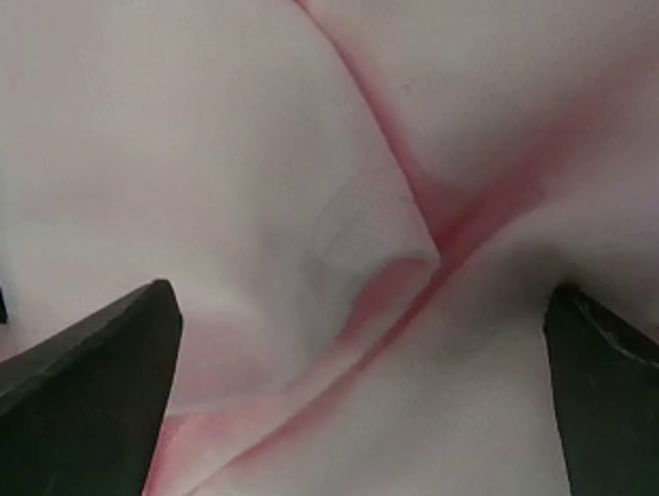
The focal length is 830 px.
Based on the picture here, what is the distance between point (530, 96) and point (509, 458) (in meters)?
0.072

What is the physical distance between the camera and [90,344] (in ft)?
0.381

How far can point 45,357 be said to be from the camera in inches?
4.40

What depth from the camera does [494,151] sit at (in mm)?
145

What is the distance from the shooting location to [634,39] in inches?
4.94

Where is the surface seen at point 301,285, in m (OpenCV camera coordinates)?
(-0.005, 0.008, 0.175)

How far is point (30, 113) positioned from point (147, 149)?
0.038m

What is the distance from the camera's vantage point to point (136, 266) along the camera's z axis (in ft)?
0.667

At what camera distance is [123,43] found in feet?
0.600

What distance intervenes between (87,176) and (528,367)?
113 mm

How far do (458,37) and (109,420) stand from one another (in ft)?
0.272

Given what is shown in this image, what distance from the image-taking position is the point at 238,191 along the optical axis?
0.176 meters

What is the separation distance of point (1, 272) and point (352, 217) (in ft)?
0.390

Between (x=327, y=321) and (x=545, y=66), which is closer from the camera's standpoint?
(x=545, y=66)

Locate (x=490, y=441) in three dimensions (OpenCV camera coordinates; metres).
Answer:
(0.032, 0.039, 0.165)

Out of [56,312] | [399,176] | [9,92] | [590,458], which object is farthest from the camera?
[56,312]

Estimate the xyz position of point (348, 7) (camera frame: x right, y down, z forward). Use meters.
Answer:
(0.004, -0.045, 0.152)

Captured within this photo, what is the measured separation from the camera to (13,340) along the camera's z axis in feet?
0.802

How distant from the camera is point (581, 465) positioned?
12.7cm

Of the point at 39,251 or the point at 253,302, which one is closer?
the point at 253,302

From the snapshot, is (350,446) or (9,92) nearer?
(350,446)

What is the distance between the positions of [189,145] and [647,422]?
11.6 cm

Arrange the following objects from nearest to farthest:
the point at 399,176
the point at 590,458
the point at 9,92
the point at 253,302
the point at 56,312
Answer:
the point at 590,458, the point at 399,176, the point at 253,302, the point at 9,92, the point at 56,312
